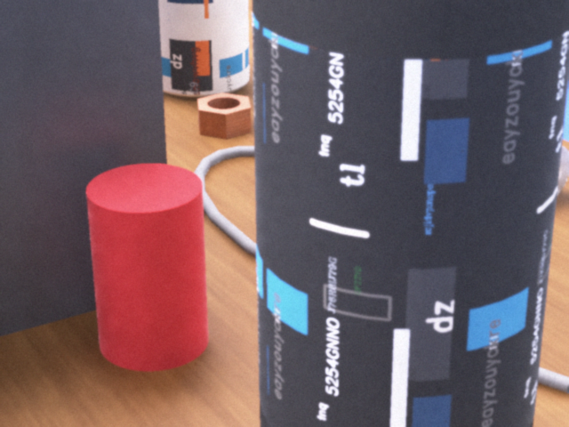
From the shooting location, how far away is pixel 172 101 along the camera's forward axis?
0.653 meters

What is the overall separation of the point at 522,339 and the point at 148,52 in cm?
18.7

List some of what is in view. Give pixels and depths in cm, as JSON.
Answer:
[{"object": "cylinder", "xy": [148, 265], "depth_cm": 40.4}]

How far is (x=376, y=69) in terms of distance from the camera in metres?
0.260

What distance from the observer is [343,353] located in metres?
0.295

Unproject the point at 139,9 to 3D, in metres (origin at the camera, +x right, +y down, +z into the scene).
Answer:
(-0.050, -0.070, 0.421)

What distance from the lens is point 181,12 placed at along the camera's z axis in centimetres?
62.9

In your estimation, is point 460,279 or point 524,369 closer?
point 460,279

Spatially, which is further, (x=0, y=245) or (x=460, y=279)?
(x=0, y=245)

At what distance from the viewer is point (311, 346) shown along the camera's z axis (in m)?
0.299

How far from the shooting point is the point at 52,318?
0.451 meters

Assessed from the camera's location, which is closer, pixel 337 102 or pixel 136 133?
pixel 337 102

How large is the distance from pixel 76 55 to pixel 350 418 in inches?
6.96

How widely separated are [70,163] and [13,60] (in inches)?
1.73

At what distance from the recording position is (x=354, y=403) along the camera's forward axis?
0.983ft

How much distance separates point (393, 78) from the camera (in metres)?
0.260

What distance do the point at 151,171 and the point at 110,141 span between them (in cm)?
2.2

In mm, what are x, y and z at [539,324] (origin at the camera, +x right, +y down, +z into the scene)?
(64, 28, 310)
